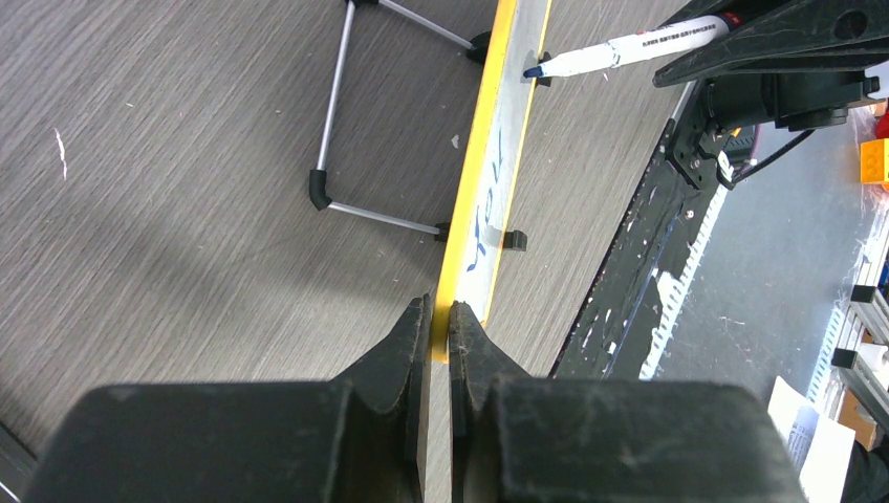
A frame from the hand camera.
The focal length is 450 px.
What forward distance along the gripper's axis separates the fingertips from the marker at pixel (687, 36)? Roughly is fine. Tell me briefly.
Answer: About 9 centimetres.
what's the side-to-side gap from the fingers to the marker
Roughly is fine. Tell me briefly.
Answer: About 9 centimetres right.
